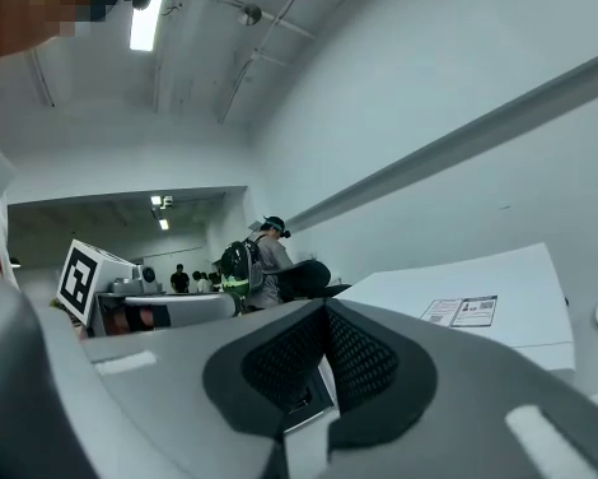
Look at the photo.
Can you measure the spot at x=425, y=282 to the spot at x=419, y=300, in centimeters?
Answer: I'd say 7.5 centimeters.
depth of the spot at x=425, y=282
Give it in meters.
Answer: Roughly 0.317 meters from the viewpoint.
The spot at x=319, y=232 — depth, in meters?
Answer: I'd estimate 2.053 meters.
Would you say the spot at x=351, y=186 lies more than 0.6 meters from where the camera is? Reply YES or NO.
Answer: YES
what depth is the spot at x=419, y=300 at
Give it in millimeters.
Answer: 264 millimeters.
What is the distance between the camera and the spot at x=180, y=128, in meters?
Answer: I'd say 2.172 meters.
